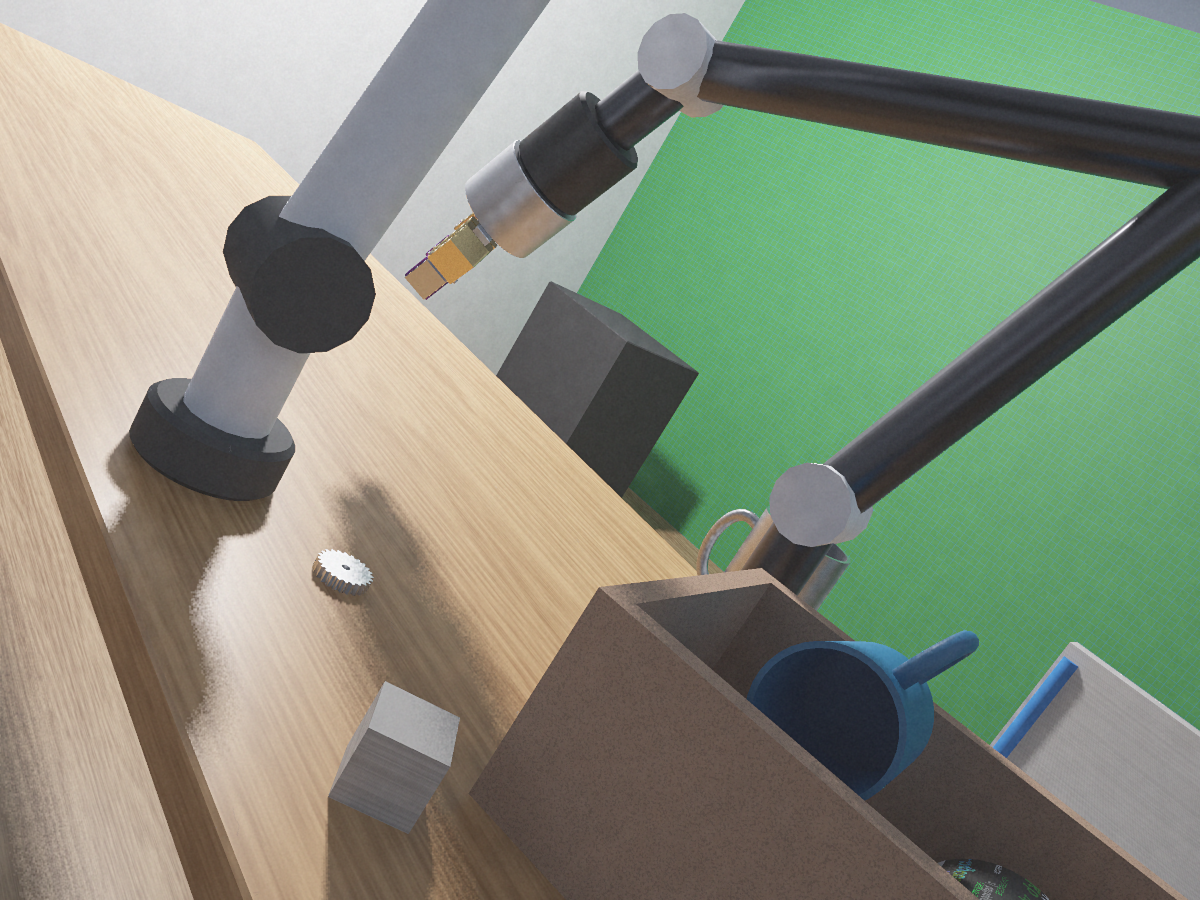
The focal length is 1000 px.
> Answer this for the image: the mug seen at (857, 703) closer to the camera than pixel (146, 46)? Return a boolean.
true
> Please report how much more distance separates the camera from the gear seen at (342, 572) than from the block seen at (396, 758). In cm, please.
16 cm
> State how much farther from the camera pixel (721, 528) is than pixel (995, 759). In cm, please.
32 cm
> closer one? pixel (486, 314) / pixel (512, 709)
pixel (512, 709)
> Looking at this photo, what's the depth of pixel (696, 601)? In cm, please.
50 cm
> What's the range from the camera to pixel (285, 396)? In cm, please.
60 cm
